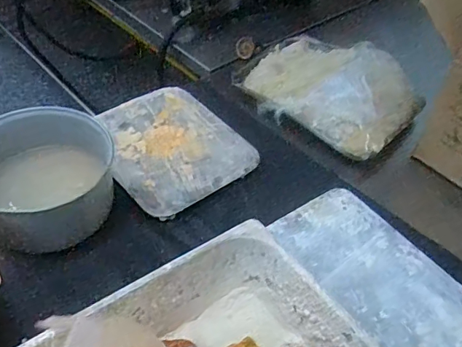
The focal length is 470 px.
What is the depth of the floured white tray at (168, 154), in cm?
92.4
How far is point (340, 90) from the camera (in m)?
0.950
